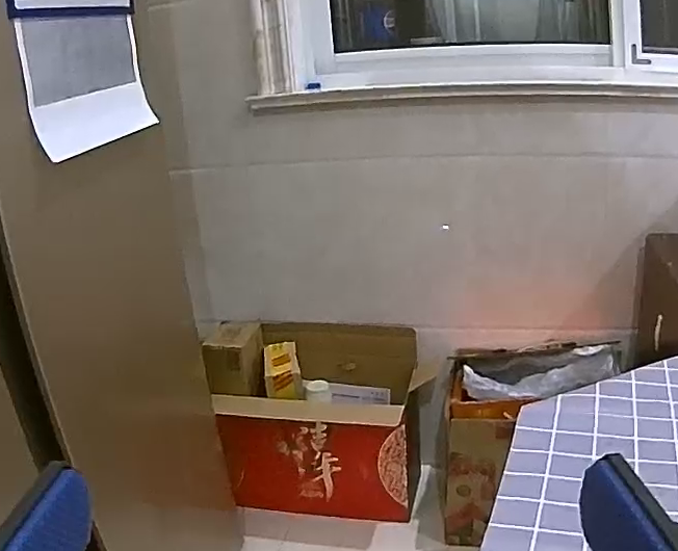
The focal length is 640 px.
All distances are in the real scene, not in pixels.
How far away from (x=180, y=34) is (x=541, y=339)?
106.3 cm

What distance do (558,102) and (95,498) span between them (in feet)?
3.608

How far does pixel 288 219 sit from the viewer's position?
1440 millimetres

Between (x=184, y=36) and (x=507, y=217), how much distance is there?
0.814 meters

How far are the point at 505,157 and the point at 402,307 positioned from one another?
410 millimetres

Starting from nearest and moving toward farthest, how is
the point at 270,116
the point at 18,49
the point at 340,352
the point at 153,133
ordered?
1. the point at 18,49
2. the point at 153,133
3. the point at 270,116
4. the point at 340,352

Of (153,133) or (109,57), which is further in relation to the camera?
(153,133)

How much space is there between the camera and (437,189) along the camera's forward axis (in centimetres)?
133.9

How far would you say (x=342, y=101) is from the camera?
130.2 centimetres

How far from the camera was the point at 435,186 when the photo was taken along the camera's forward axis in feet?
4.387

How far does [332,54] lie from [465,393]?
0.809 meters

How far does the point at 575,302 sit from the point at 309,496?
74.5 cm

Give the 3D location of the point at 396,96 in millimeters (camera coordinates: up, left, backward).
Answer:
(367, -118, -1276)

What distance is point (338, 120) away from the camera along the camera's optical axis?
133.5 cm

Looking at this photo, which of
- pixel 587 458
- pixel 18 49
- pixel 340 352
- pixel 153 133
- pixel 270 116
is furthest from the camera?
pixel 340 352

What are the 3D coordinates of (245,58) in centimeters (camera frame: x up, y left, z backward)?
(47.1, 20.1, -133.1)

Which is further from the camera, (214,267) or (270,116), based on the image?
(214,267)

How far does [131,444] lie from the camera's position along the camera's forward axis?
895 mm

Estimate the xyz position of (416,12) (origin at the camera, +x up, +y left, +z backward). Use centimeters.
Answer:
(60.9, -17.9, -139.5)

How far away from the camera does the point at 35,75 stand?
672 millimetres

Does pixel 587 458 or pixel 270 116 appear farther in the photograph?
pixel 270 116

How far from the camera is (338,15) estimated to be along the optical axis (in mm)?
1422

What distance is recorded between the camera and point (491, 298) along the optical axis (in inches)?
54.83
